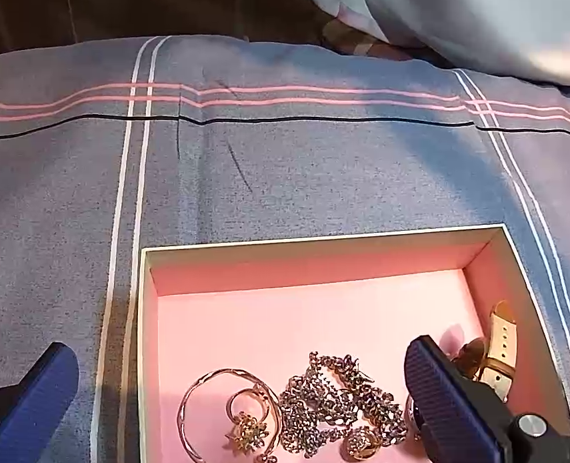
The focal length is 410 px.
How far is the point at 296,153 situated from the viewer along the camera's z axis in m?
0.280

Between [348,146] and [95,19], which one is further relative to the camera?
[95,19]

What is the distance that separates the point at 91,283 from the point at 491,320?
212 mm

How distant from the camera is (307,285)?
0.752ft

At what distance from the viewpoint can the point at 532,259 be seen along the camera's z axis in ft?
0.886

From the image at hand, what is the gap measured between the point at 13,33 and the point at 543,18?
41.03 inches

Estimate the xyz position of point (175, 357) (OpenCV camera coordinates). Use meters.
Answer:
(-0.055, 0.065, 0.196)

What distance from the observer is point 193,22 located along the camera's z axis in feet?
2.944

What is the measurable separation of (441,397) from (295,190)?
0.190 m

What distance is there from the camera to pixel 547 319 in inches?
9.43

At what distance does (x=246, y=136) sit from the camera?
0.284m

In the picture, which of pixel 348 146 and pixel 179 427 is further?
pixel 348 146

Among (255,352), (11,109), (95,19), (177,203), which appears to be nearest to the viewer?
(255,352)

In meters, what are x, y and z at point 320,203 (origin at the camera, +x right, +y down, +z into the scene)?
(0.023, -0.018, 0.261)

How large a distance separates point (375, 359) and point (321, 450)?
5.7 cm

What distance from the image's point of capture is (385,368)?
208mm

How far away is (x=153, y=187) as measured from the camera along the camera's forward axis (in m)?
0.252

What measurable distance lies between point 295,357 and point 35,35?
3.201 feet

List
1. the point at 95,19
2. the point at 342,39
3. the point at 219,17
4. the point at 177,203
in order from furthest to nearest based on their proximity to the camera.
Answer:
the point at 219,17 → the point at 95,19 → the point at 342,39 → the point at 177,203

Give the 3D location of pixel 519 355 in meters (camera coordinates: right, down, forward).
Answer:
(0.134, 0.069, 0.196)

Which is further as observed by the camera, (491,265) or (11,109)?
(11,109)

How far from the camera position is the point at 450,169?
0.969 ft

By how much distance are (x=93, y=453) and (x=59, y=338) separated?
6.5cm
